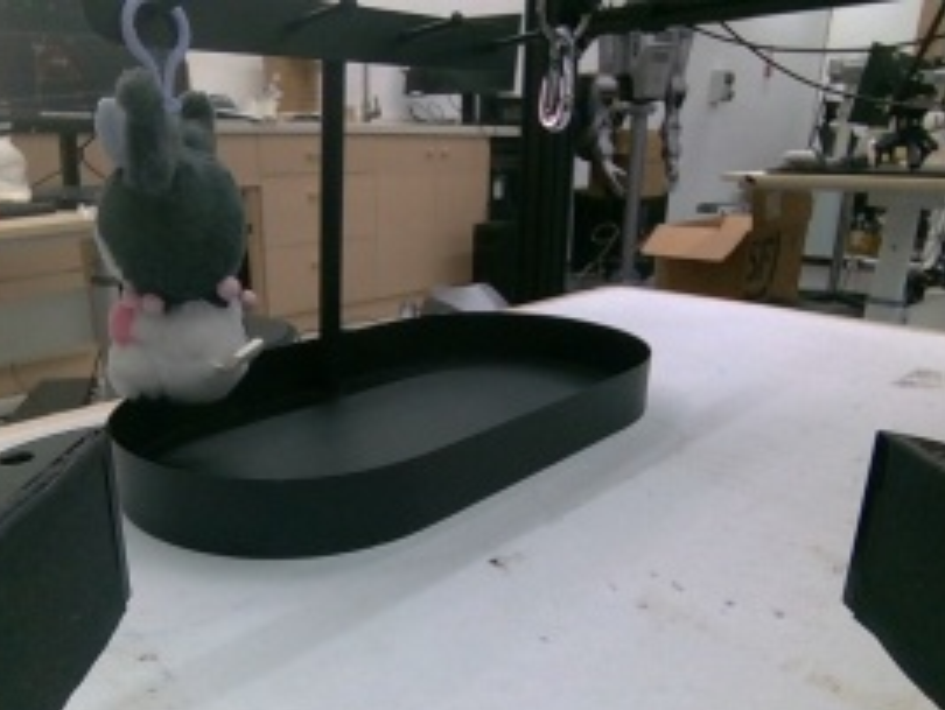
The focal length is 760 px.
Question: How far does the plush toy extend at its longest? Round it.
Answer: 12 centimetres

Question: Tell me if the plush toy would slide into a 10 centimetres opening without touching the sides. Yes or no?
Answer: yes

